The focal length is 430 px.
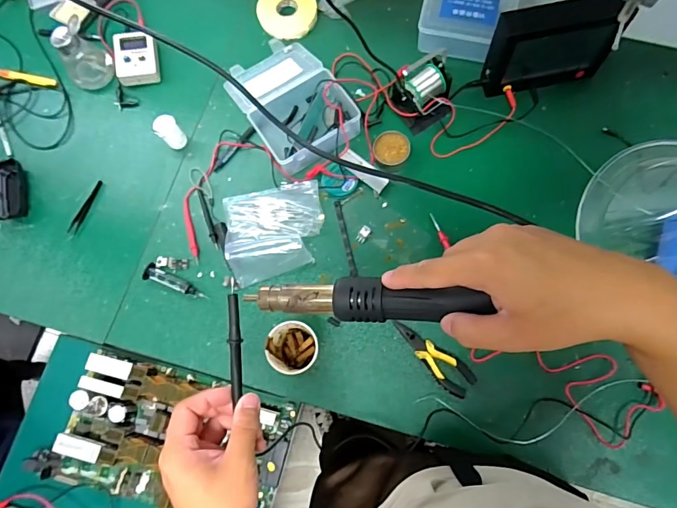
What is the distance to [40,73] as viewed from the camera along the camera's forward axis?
88.1cm

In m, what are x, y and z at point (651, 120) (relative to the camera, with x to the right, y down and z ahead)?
(0.560, -0.238, 0.734)

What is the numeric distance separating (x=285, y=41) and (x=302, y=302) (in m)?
0.674

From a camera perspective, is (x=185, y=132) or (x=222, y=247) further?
(x=185, y=132)

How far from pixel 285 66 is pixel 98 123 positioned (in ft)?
1.193

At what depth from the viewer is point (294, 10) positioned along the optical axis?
85.2 cm

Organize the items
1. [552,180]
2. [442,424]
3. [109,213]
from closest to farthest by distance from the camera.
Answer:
[442,424] → [552,180] → [109,213]

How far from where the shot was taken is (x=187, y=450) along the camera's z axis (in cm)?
34.5

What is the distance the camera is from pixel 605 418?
0.608 m

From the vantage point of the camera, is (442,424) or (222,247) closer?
(442,424)

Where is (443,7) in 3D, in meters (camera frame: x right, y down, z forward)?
(0.189, -0.437, 0.770)

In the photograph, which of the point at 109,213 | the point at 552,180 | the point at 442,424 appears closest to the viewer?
the point at 442,424

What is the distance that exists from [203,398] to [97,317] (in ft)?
1.497

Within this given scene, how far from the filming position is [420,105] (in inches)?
27.93

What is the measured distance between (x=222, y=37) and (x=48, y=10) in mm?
352

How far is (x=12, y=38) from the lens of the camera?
89.6cm

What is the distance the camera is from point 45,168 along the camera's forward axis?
2.715 ft

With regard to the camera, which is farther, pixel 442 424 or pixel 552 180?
pixel 552 180

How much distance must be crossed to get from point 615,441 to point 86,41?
1125mm

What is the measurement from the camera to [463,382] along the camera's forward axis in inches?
25.56

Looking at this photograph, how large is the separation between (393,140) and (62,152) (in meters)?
0.605

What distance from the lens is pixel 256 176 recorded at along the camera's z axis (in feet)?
2.583

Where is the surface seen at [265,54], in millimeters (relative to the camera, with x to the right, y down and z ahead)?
(-136, -380, 854)
